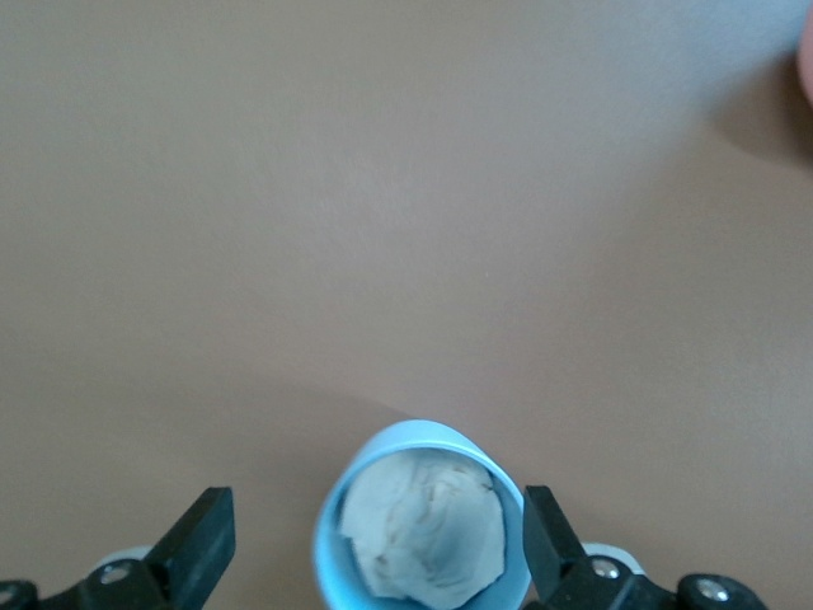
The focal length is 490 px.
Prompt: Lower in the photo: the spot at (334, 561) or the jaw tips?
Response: The spot at (334, 561).

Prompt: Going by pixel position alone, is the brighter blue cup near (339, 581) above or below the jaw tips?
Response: Below.

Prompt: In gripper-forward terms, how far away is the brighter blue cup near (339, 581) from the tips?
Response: 2 centimeters.

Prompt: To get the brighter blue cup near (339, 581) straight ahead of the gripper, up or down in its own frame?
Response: Down.

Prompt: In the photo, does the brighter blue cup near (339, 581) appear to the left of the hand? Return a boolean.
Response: True

